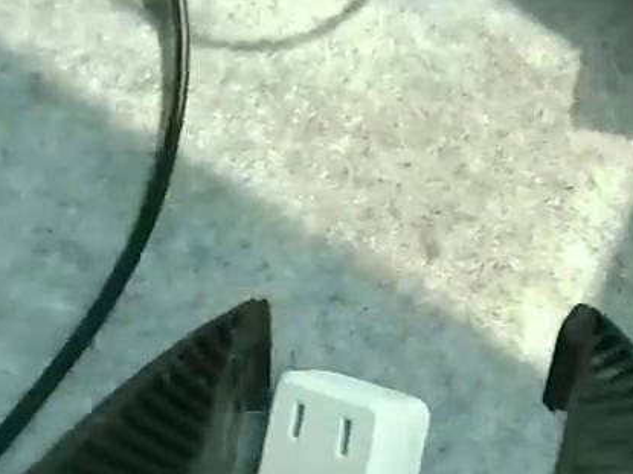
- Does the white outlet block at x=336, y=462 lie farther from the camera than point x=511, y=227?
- no
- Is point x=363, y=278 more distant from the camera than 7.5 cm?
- yes
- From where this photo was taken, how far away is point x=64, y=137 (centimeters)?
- 15.9 cm
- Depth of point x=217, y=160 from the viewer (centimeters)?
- 17.0 cm
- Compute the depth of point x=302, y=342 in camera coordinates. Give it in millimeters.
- 171 mm
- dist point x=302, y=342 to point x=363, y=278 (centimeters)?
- 2.3 cm
